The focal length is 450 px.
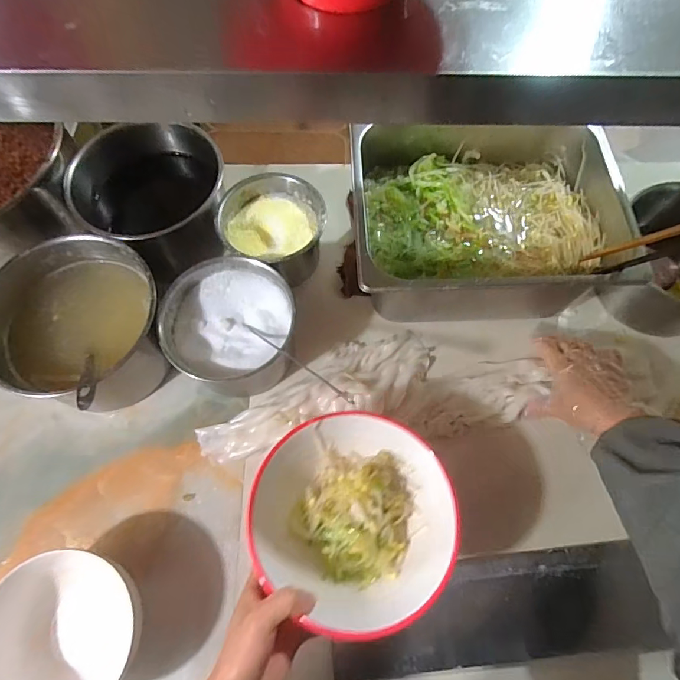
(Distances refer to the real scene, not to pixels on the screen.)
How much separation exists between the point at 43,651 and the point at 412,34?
652mm

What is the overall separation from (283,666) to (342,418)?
23.1 cm

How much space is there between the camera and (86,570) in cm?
51.0

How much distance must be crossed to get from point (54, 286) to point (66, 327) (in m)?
0.055

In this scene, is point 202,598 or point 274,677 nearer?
point 274,677

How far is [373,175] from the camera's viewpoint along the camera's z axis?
64.0cm

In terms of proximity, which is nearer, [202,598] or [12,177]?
[202,598]

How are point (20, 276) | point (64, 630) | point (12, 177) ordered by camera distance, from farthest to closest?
point (12, 177) > point (20, 276) > point (64, 630)

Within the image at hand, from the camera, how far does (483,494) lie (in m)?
0.549

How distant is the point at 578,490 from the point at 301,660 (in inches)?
14.54

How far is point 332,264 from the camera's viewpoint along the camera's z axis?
0.678m

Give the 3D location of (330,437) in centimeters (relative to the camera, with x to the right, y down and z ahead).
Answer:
(-1.1, 10.8, 49.8)

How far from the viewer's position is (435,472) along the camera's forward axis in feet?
1.506

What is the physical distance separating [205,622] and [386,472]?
259 mm

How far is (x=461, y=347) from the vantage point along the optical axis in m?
0.621

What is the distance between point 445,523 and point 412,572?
55 millimetres

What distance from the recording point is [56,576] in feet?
1.612

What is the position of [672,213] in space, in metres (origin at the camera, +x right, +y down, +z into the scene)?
(0.454, -0.173, 0.618)

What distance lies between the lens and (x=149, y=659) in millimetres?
476

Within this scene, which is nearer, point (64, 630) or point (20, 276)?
point (64, 630)

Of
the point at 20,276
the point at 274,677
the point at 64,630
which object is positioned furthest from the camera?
the point at 20,276

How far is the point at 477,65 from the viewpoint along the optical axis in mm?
281

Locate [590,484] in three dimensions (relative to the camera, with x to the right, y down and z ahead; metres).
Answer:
(0.297, 0.172, 0.536)
